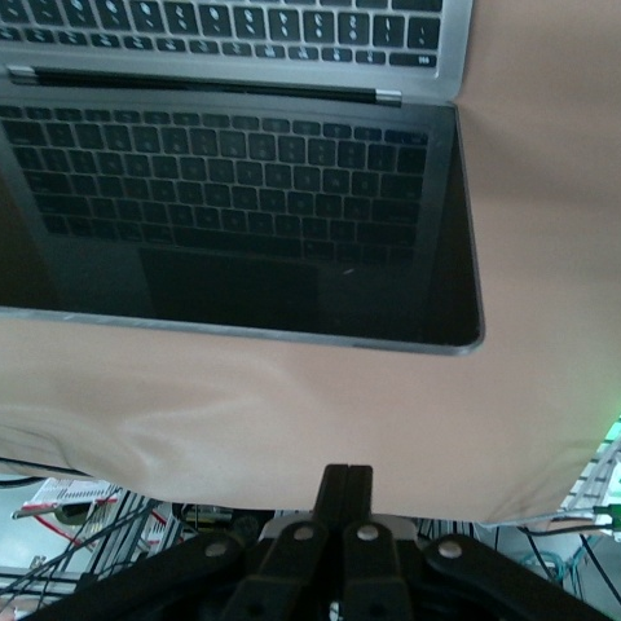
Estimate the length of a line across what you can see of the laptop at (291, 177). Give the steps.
Real span ~ 19.7 cm
Edges: (0, 177), (463, 177)
Span in pixels = 463 - 0 = 463 px
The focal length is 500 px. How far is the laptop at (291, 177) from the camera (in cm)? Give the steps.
Depth = focal length * real span / span in pixels = 500 * 19.7 / 463 = 21.3 cm
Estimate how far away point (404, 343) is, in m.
0.14
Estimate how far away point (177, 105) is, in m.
0.28
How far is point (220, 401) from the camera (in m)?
0.52
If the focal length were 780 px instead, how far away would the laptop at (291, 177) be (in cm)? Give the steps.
Depth = focal length * real span / span in pixels = 780 * 19.7 / 463 = 33.2 cm
